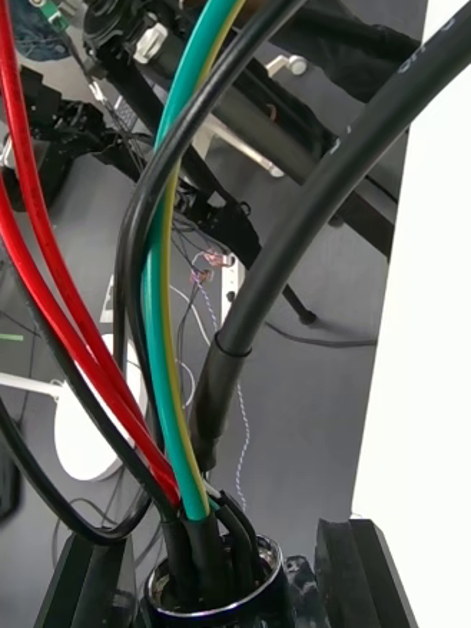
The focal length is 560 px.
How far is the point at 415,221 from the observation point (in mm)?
574

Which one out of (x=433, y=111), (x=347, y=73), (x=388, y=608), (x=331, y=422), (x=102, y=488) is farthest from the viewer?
(x=102, y=488)

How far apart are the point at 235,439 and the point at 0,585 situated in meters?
1.480

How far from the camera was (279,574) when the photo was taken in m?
0.093

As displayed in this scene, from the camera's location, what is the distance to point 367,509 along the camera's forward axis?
52.6cm

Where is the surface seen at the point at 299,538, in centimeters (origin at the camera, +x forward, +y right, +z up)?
(159.5, 18.0, -62.5)

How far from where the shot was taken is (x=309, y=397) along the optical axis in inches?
67.37

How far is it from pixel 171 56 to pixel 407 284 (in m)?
0.390

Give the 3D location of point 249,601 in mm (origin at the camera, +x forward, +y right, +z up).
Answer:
(89, 2, -45)

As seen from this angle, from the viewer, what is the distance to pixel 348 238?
177.9 cm

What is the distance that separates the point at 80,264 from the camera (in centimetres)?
307.3

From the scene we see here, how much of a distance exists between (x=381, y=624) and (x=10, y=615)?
2.814m

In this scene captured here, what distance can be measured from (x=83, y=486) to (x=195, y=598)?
239.1 centimetres

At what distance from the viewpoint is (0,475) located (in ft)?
9.274

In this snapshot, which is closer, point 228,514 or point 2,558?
point 228,514

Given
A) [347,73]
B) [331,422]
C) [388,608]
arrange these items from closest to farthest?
[388,608], [347,73], [331,422]

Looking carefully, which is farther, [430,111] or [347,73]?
[347,73]

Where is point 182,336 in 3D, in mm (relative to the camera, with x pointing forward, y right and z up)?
(2200, -206, -84)

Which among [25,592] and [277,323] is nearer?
[277,323]

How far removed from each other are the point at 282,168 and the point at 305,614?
0.711m

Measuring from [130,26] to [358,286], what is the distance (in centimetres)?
118.8

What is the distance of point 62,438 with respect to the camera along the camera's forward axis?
2.470 m

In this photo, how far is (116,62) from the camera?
2.282 ft
